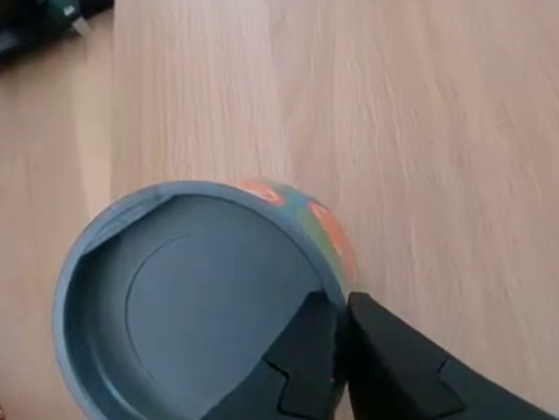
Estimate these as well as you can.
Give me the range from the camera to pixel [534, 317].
About 0.149 m.
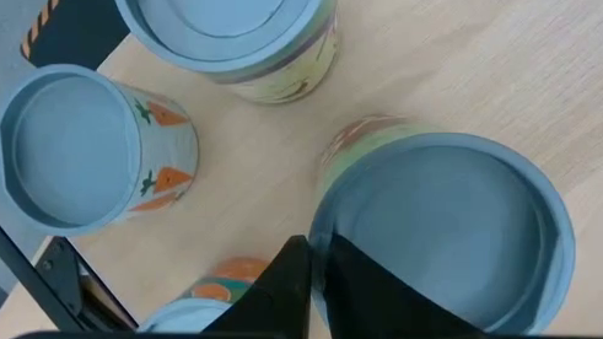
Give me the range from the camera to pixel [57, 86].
About 0.148 m.
